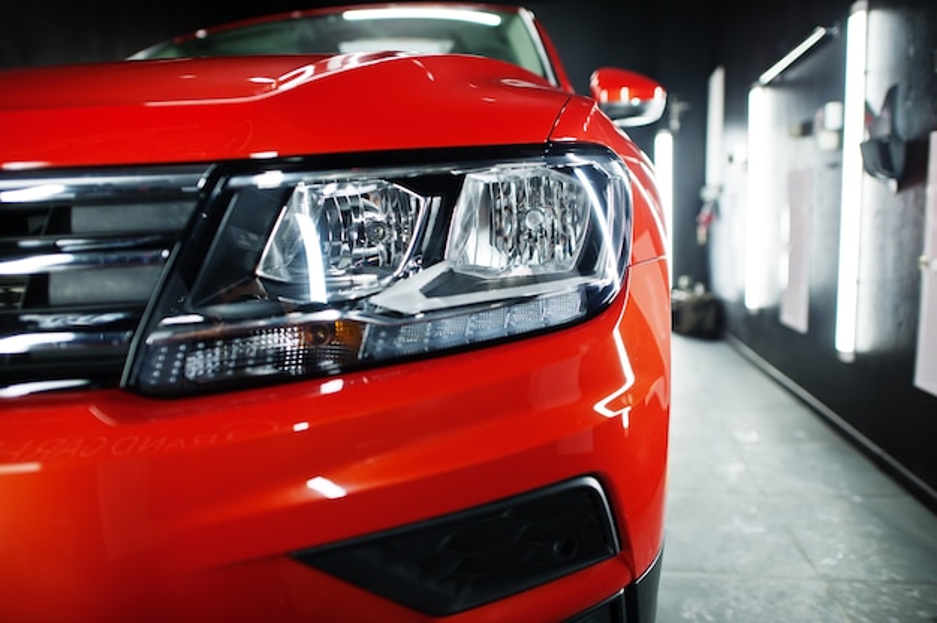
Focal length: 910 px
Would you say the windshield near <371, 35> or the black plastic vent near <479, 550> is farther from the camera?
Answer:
windshield
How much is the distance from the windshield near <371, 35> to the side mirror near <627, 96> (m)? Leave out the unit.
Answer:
0.7
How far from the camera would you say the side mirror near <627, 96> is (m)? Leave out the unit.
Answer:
2.1
